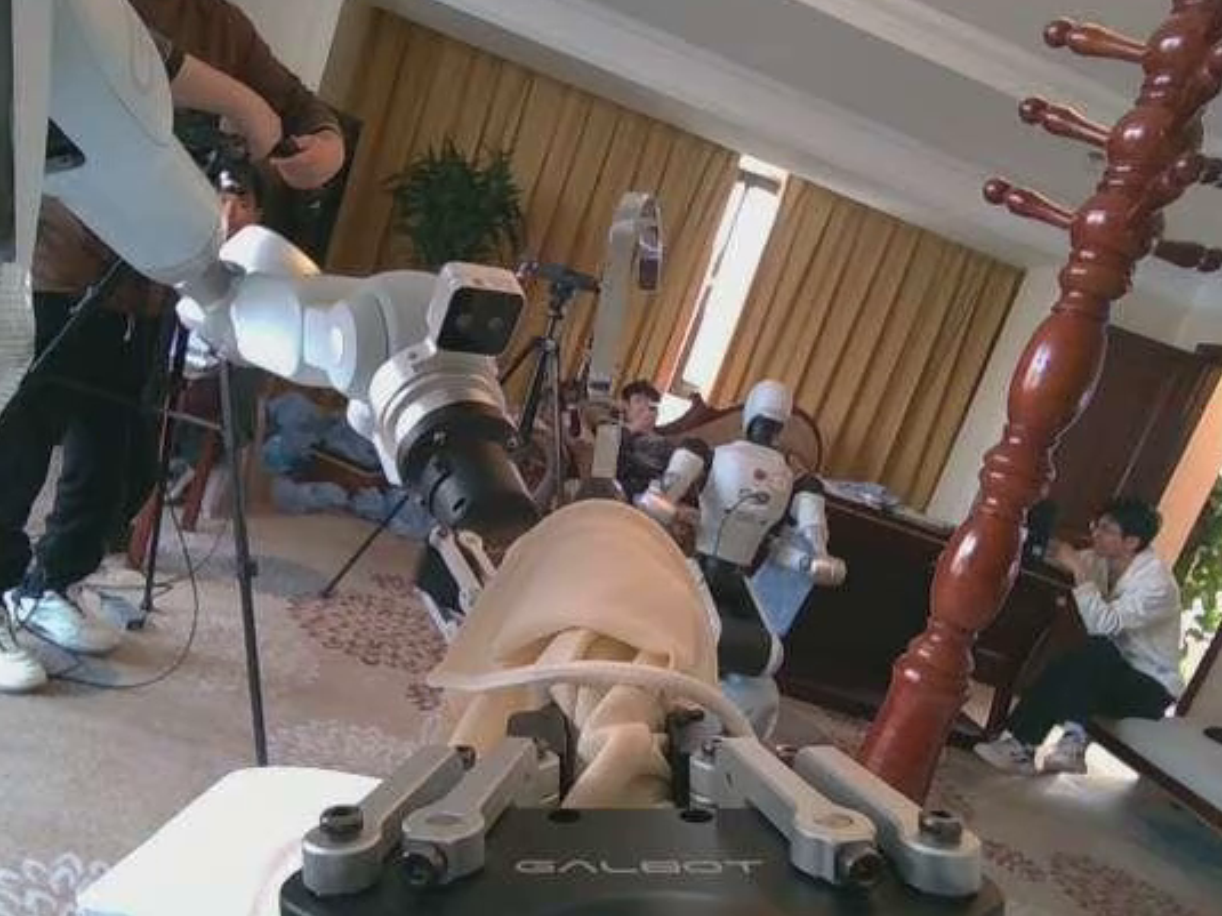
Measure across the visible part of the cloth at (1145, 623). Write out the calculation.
Real size ≈ 36.0 cm
Edges: (1085, 627), (1178, 622)
Apparent size = sqrt((1178 - 1085)^2 + (627 - 622)^2) = 93 px
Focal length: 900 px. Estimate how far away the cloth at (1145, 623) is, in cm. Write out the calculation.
Distance from the camera = focal length * real size / apparent size = 900 * 36.0 / 93 = 348.4 cm
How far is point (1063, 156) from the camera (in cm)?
393.2
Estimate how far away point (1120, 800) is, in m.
3.729
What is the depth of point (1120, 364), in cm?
466.2
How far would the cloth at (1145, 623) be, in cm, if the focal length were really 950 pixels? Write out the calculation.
Distance from the camera = focal length * real size / apparent size = 950 * 36.0 / 93 = 367.7 cm
